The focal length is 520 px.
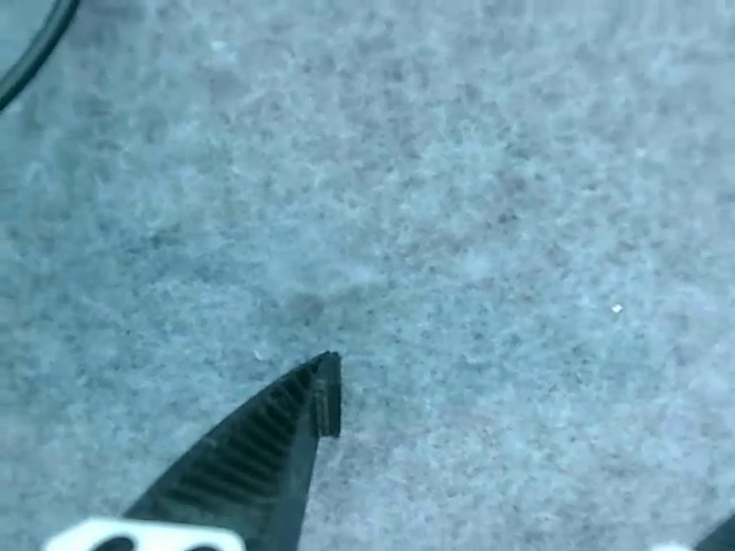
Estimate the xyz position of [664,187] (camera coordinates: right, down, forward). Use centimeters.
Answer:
(6.2, -1.9, 11.3)

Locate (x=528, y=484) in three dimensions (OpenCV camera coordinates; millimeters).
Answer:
(36, 50, 125)

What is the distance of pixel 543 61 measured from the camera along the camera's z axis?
0.11m

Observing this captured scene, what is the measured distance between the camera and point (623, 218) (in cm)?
11.4

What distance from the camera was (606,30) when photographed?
0.11 metres

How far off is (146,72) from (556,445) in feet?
0.40

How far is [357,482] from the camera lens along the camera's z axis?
0.405 feet

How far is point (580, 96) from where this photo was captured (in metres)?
0.11

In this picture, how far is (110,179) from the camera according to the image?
10.9 centimetres

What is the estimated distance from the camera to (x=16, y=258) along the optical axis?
0.11 m

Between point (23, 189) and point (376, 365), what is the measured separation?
8.4 centimetres

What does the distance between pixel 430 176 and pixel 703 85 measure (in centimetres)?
6.1

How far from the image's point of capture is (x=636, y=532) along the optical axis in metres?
0.13

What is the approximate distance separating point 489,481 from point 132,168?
108 mm

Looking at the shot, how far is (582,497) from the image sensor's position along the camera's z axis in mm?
126

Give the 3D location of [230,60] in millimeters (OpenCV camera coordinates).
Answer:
(-31, -44, 106)

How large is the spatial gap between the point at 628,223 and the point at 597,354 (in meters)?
0.03

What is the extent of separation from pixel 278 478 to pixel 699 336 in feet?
0.32
